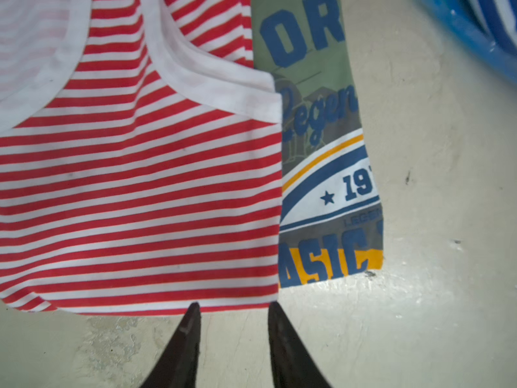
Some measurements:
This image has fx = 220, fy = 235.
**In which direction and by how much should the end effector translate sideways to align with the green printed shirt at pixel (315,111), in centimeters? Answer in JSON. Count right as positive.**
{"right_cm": 4.5}

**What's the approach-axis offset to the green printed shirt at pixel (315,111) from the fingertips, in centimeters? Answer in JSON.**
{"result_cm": 6.6}

